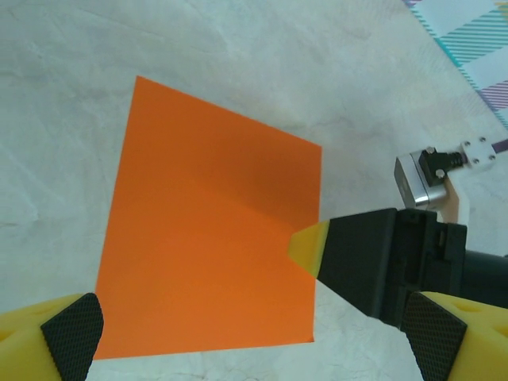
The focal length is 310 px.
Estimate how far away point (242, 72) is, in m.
0.29
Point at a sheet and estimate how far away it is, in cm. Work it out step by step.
Pixel: (207, 230)
Opposite edges: (202, 350), (214, 105)
Size in the image = √((214 - 202)² + (350 - 105)²) = 245 px
True size ≈ 19.6 cm
Depth = focal length · true size / size in the image = 310 · 19.6 / 245 = 24.8 cm
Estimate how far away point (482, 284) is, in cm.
17.3
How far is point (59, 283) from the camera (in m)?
0.19
